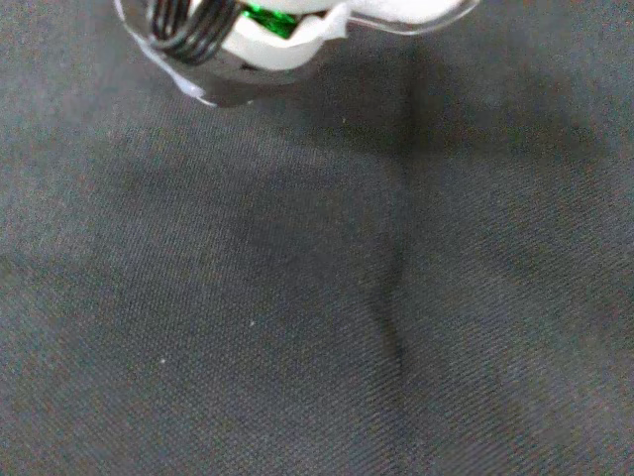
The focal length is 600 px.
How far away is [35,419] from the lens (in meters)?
0.105

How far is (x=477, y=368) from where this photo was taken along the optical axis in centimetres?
11.0

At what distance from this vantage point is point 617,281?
120mm

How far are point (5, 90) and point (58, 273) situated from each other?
2.25 inches

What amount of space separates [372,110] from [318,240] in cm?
3.9

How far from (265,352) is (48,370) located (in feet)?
0.128

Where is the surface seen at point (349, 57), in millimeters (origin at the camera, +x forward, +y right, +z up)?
(155, 7, 46)

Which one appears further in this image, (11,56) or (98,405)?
(11,56)

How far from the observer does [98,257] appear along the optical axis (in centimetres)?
12.3

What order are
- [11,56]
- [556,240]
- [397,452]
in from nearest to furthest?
[397,452] < [556,240] < [11,56]

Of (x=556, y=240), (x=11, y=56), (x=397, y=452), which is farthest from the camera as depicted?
(x=11, y=56)

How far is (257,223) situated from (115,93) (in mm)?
53

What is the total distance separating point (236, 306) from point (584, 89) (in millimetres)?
100

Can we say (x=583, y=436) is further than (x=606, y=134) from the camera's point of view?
No

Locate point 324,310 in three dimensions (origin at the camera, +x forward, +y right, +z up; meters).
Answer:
(0.116, 0.001, -0.014)

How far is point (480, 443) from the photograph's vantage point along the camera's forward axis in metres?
0.103

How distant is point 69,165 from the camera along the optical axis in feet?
0.446

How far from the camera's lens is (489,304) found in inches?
4.60

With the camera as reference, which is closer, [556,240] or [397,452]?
[397,452]

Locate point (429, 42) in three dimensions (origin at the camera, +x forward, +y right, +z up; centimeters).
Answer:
(15.8, 2.8, 5.1)

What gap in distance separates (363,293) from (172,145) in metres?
0.057

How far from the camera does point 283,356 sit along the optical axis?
111mm

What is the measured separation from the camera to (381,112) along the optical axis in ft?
0.474
